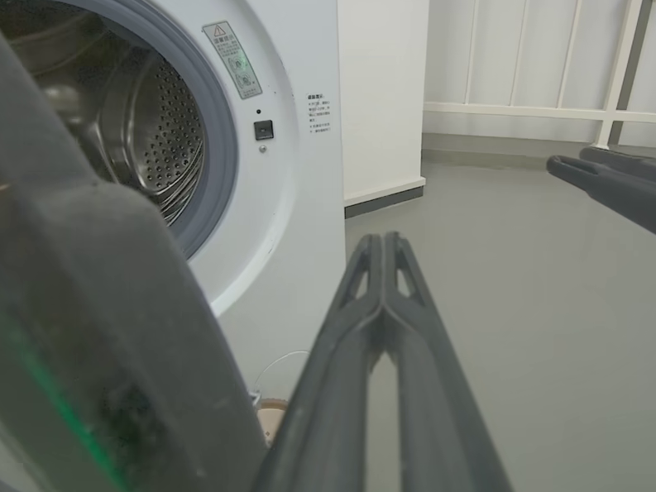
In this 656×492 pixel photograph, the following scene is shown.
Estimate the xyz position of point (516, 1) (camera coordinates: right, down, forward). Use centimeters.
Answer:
(81.3, -107.5, 161.0)

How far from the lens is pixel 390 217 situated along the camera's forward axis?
4.401 feet

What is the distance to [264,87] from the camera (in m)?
0.472

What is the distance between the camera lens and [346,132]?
1.208 meters

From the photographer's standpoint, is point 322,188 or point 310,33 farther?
point 322,188

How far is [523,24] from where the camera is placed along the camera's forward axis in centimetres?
164.4

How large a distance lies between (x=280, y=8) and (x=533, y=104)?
5.897 ft

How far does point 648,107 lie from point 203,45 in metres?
2.078

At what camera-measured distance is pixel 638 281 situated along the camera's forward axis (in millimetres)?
947

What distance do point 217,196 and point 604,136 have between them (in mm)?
1945

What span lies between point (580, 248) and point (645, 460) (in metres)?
0.665

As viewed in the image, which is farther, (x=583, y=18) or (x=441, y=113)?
(x=441, y=113)

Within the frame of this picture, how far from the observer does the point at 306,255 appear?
1.903ft

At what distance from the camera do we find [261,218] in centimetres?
54.4

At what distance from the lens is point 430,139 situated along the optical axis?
202.9 cm

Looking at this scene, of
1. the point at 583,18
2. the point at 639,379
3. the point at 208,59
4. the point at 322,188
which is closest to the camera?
the point at 208,59

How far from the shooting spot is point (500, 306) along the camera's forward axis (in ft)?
3.013

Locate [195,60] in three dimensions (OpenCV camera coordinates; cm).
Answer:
(-13.6, -19.1, 42.9)

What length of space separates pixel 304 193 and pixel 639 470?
2.135ft

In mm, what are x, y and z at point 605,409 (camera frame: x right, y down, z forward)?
(482, 291, 662)

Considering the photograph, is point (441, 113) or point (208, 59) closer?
point (208, 59)

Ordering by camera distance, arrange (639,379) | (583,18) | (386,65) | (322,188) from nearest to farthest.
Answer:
(322,188) → (639,379) → (386,65) → (583,18)

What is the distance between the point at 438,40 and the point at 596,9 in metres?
0.691
